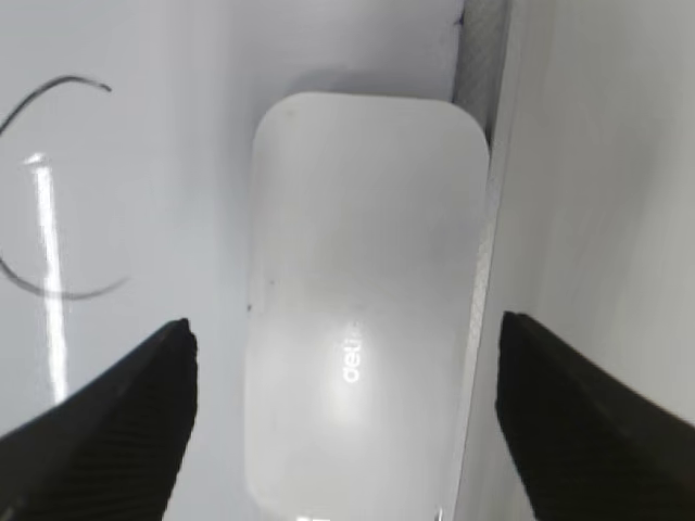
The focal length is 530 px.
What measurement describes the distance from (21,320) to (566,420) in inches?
7.38

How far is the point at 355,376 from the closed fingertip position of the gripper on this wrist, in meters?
0.040

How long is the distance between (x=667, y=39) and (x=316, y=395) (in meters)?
0.150

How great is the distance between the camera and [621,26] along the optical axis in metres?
0.160

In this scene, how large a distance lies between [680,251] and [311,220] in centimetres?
12.0

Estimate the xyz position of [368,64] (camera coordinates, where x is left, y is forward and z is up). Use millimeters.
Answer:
(-6, 164, 54)

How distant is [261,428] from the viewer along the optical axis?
16.6 centimetres

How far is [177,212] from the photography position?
18.0 cm

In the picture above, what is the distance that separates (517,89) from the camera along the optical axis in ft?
0.548

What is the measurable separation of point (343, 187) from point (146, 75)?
7.7cm

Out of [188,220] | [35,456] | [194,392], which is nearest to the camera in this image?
[35,456]

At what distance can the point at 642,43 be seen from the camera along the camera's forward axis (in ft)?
0.528

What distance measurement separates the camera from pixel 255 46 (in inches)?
6.55

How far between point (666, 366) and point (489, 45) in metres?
0.123

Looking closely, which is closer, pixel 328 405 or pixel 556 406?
pixel 556 406

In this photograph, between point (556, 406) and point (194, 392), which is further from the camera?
point (194, 392)

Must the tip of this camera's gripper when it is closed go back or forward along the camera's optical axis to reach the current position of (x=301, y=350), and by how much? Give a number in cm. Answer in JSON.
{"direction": "forward", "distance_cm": 3.8}

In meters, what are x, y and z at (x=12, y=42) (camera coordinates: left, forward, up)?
(0.109, 0.173, 0.064)

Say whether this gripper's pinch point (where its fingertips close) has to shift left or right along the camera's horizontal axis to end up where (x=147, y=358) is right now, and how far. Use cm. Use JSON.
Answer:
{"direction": "left", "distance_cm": 3.5}

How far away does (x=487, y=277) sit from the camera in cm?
18.2

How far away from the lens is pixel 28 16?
0.559ft

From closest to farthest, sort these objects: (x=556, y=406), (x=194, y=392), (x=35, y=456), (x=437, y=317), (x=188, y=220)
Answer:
(x=35, y=456) → (x=556, y=406) → (x=194, y=392) → (x=437, y=317) → (x=188, y=220)

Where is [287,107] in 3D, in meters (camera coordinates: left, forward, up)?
(0.017, 0.147, 0.037)

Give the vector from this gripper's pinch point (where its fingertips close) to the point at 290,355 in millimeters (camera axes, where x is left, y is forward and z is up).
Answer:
(17, 39, -9)

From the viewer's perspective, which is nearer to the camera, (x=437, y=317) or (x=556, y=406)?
(x=556, y=406)

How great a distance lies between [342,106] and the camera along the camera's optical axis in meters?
0.146

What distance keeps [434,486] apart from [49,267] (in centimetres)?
15.0
